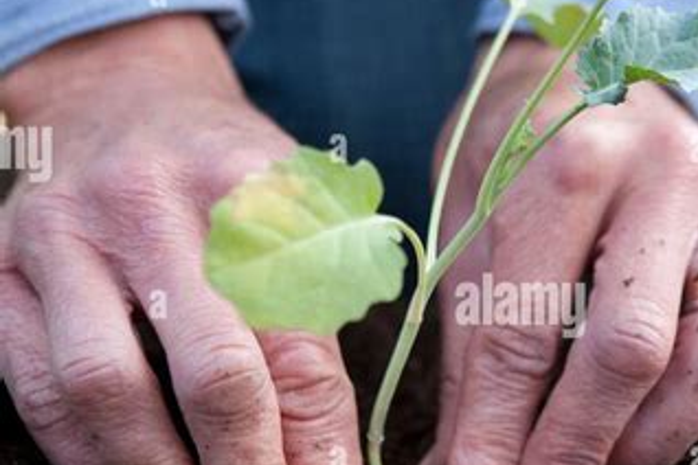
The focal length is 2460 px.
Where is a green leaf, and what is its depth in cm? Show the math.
Location: (306, 244)
Endpoints: (207, 257), (400, 231)
Span in the image = sqrt((400 - 207)**2 + (257 - 231)**2) = 195 px
Real span ~ 4.3 cm
Depth = focal length * real span / span in the image = 2460 * 4.3 / 195 = 54.2 cm
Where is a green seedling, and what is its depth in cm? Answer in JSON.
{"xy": [334, 200], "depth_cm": 55.7}
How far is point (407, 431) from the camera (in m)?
0.721
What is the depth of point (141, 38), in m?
0.715
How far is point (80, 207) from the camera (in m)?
0.641
